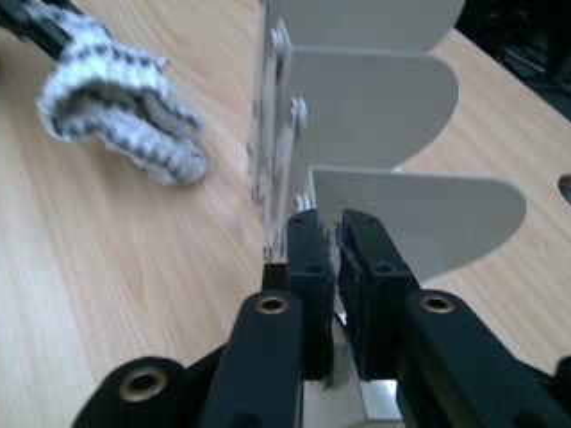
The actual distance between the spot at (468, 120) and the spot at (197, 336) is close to 13.3 inches.
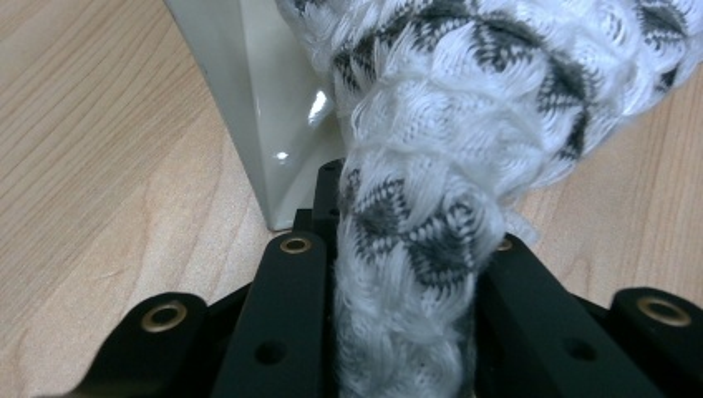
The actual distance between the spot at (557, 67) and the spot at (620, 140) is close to 3.4 inches.
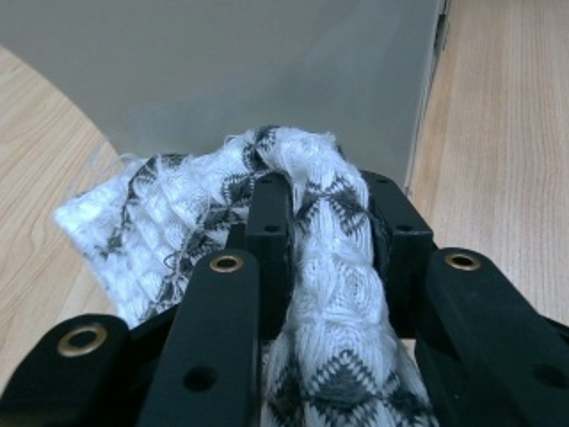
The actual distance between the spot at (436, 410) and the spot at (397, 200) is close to 1.9 inches.
